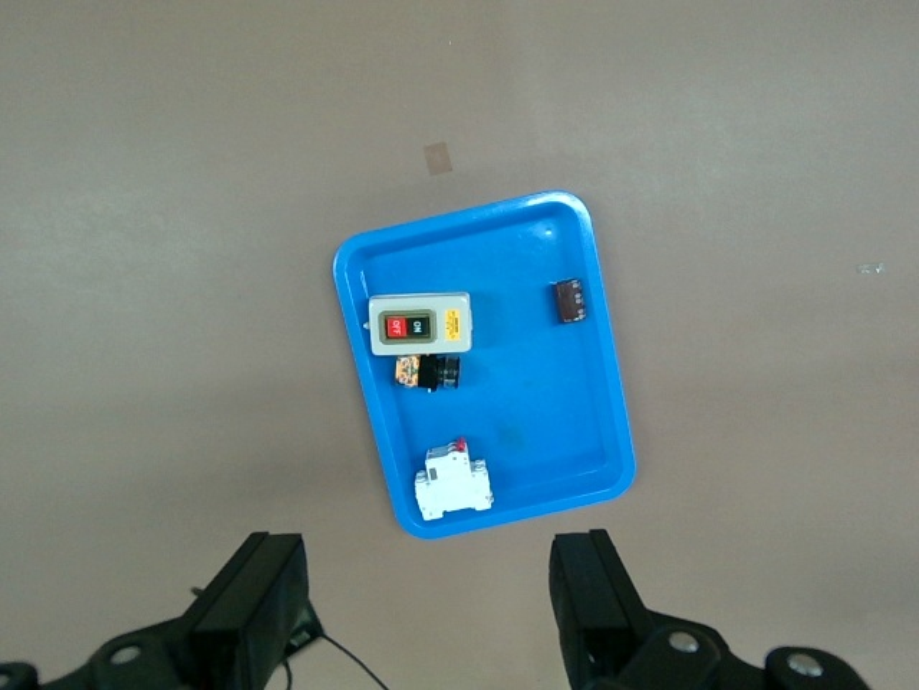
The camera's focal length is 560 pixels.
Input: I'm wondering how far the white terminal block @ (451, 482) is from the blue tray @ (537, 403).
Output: 5.0 inches.
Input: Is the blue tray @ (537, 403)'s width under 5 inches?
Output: Nope.
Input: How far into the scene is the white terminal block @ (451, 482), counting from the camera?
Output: 23.1 inches.
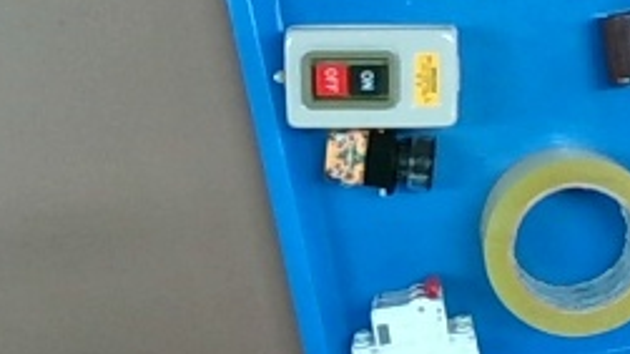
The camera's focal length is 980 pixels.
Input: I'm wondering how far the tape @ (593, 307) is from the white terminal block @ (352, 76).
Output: 7.9 inches.
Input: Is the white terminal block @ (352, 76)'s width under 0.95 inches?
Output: Nope.
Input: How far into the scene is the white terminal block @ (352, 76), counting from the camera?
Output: 21.8 inches.
